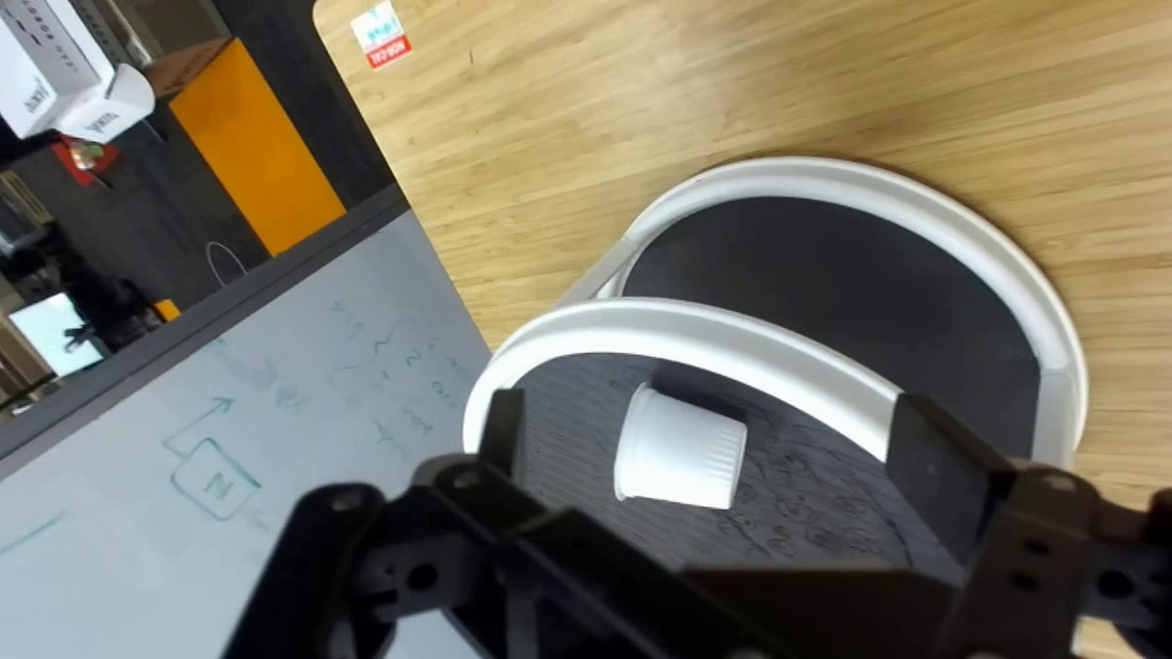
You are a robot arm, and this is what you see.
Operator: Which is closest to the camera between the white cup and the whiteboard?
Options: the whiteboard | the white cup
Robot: the white cup
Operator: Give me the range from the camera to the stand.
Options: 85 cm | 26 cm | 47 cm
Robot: 26 cm
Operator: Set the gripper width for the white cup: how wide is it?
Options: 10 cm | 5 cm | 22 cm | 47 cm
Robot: 5 cm
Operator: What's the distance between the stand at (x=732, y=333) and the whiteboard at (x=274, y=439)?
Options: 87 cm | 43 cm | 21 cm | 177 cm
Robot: 87 cm
